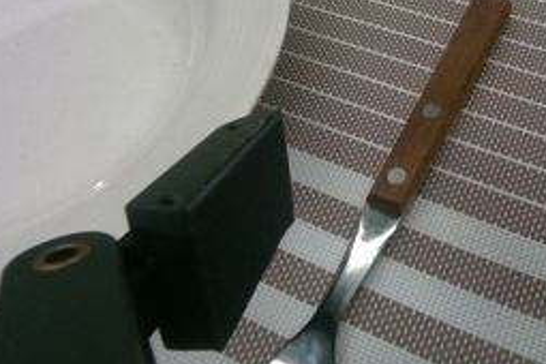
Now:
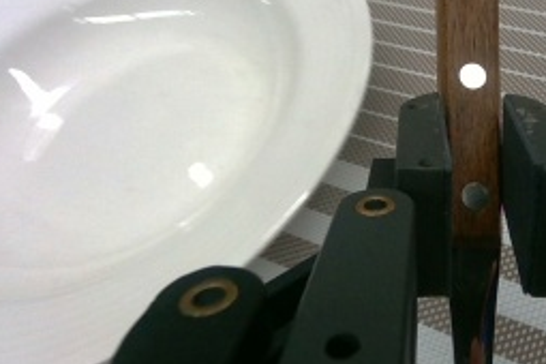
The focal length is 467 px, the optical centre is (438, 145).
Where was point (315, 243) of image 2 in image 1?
hidden
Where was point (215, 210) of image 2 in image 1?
[101, 190]
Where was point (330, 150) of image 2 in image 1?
hidden
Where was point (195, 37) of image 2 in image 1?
out of view
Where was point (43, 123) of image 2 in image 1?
out of view
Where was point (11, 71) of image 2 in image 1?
out of view
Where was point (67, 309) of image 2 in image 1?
out of view
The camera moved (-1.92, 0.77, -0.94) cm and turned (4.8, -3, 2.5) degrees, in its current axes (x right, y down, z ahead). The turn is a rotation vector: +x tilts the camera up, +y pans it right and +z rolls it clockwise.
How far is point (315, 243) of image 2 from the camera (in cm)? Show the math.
Match in image 1: hidden, so can't triangulate
Depth: about 16.7 cm
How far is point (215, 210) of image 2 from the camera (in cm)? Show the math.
Match in image 1: (101, 190)
Lens distortion: small
With the camera's turn undone = (101, 190) rotated by (-4.8, 3, -2.5) degrees = (136, 241)
Shift in x = 136 - 215 = -79 px
Pixels from centre = 136 - 438 = -302 px
Depth = (focal length * move right - pixels from centre * move ahead) / shift = (467 * (-1.92) - (-302) * (-0.94)) / (-79) = (-896.64 - 283.88) / (-79) = -1180.52 / (-79) = 14.9 cm
